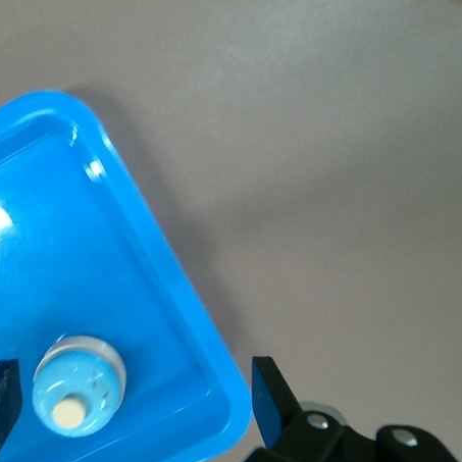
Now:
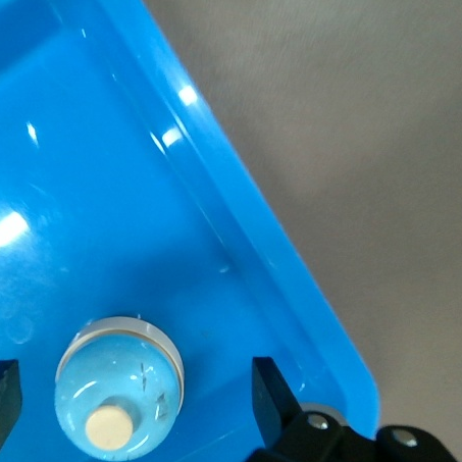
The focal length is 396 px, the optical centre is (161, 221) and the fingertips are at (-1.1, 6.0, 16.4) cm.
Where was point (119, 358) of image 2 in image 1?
[79, 367]
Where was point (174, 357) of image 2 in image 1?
[119, 366]
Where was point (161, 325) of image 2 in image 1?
[112, 342]
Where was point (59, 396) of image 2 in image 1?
[36, 391]
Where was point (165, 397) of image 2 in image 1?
[109, 394]
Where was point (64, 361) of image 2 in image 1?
[41, 366]
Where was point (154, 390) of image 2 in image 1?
[101, 389]
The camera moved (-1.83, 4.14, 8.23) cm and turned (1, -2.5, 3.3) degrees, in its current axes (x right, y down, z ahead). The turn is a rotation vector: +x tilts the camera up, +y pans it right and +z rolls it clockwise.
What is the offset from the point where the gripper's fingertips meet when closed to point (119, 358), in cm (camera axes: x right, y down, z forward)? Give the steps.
In image 1: (79, 367)
Lens distortion: small
Without the rotation = (79, 367) rotated by (-1, 2.5, -3.3) degrees = (105, 378)
Disparity in y = 378 - 358 = 20 px
Pixels from centre = 378 - 221 = 157 px
Depth = (focal length * move down - pixels from centre * move ahead) / disparity = (396 * 4.14 - 157 * 8.23) / 20 = (1639.44 - 1292.11) / 20 = 347.33 / 20 = 17.4 cm
Right of the camera = (x - centre x) * depth / focal length = (119 - 161) * 17.4 / 396 = -1.8 cm
Down from the camera = (y - centre y) * depth / focal length = (358 - 221) * 17.4 / 396 = 6.0 cm
Offset = (right, down, depth) - fingertips = (-1.8, 6.0, 17.4) - (-1.1, 6.0, 16.4) = (-0.7, 0.0, 1.0) cm
Is that point where the fingertips would close? maybe
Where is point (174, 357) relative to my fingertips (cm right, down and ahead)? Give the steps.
In image 1: (119, 366)
Lens distortion: small
Without the rotation = (119, 366) rotated by (-1, 2.5, -3.3) degrees = (145, 375)
Disparity in x = 145 - 174 = -29 px
Pixels from centre = 145 - 161 = -16 px
Depth = (focal length * move right - pixels from centre * move ahead) / disparity = (396 * (-1.83) - (-16) * 8.23) / (-29) = (-724.68 - (-131.68)) / (-29) = -593 / (-29) = 20.4 cm
Right of the camera = (x - centre x) * depth / focal length = (174 - 161) * 20.4 / 396 = 0.7 cm
Down from the camera = (y - centre y) * depth / focal length = (357 - 221) * 20.4 / 396 = 7.0 cm
Offset = (right, down, depth) - fingertips = (0.7, 7.0, 20.4) - (-1.1, 6.0, 16.4) = (1.8, 1.0, 4.0) cm
Is that point where the fingertips would close? no
